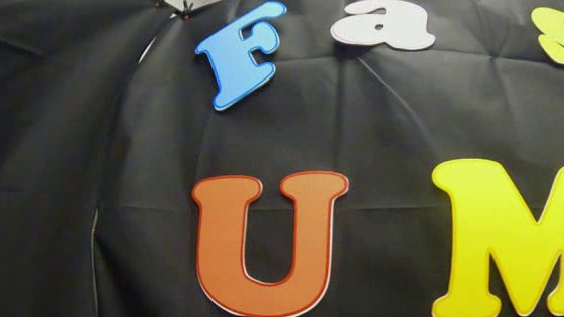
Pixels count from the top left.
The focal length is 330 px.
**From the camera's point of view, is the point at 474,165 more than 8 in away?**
Yes

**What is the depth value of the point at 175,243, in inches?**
The depth is 23.4 in.

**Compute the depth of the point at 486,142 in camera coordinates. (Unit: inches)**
18.9 in.

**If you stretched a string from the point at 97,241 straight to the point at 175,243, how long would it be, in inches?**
approx 8.9 in

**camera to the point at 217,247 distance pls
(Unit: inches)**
22.4 in, roughly.

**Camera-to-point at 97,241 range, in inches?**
Looks like 25.2 in.

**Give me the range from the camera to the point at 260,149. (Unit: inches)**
Roughly 25.1 in.

